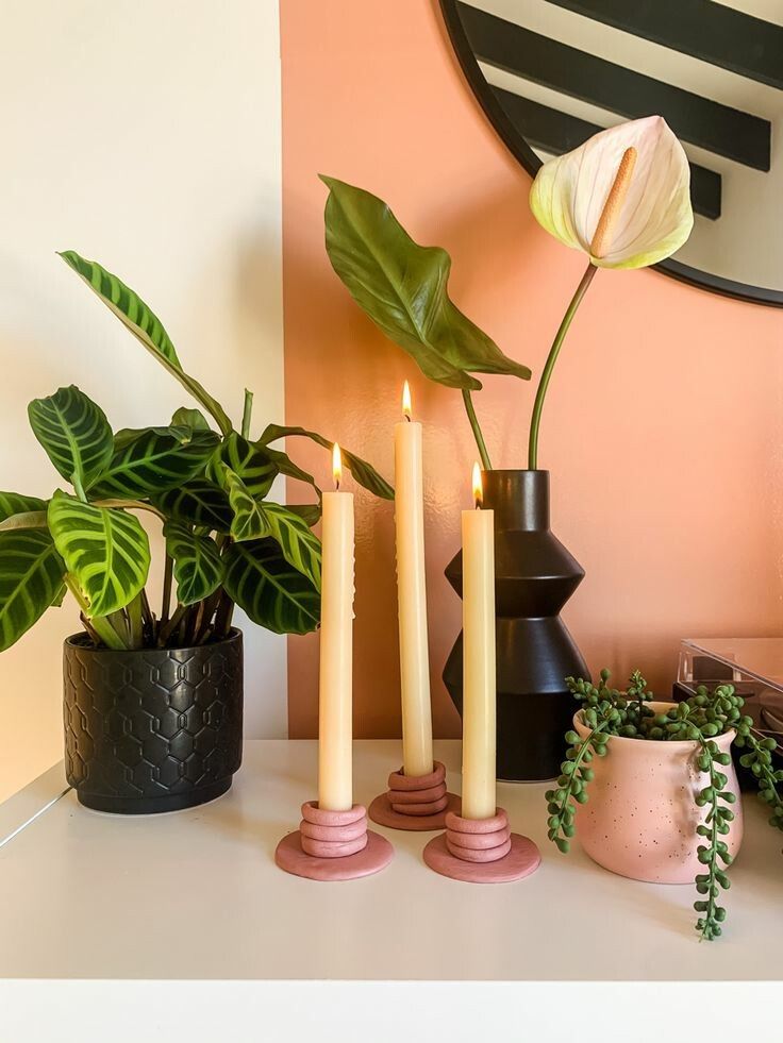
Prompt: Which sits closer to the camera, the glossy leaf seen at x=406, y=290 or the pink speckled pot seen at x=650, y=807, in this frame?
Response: pink speckled pot

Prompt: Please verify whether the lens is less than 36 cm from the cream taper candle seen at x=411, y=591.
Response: no

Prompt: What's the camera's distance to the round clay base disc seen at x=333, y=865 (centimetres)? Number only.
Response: 66.6

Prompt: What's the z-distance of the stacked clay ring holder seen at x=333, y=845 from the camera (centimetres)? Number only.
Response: 67.5

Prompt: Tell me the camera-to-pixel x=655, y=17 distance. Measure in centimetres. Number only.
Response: 93.3

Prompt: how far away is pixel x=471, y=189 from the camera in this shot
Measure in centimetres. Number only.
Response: 96.9

